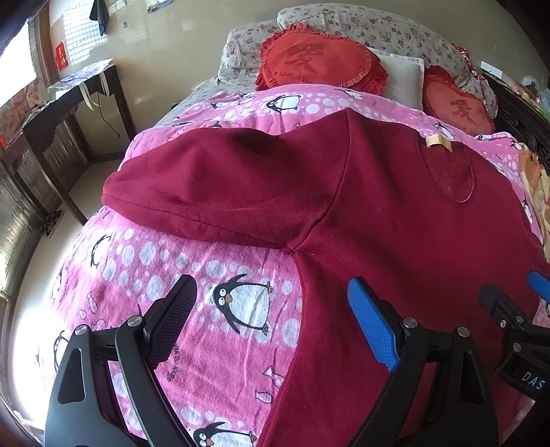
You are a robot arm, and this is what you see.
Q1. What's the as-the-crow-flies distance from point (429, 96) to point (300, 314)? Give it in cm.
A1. 88.4 centimeters

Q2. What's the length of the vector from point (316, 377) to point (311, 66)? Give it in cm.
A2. 69.2 centimeters

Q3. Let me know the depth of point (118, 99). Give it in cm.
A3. 103.5 centimeters

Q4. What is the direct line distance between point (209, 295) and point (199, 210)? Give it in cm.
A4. 7.8 centimeters

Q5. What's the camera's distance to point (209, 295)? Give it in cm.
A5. 17.3 centimeters

